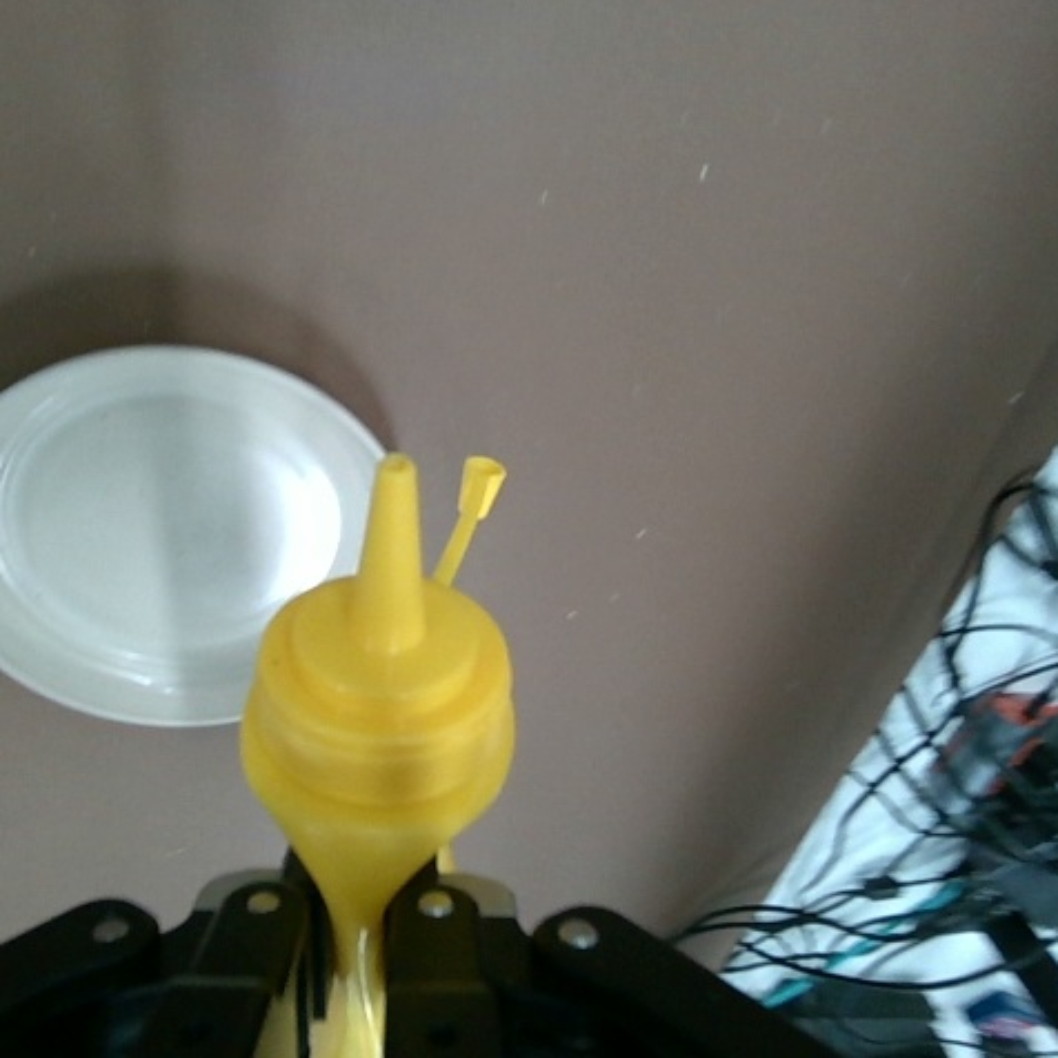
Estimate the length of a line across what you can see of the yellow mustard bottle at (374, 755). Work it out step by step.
Physical size ≈ 4.1 cm
Endpoints: (243, 755), (510, 755)
Size in pixels = 510 - 243 = 267 px
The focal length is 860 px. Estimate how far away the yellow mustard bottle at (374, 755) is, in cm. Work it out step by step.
Distance = focal length * physical size / size in pixels = 860 * 4.1 / 267 = 13.2 cm
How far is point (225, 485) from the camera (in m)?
0.368
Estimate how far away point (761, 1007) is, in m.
0.097
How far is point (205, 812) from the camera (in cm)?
49.7
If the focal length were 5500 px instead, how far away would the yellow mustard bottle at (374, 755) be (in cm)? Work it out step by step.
Distance = focal length * physical size / size in pixels = 5500 * 4.1 / 267 = 84.5 cm
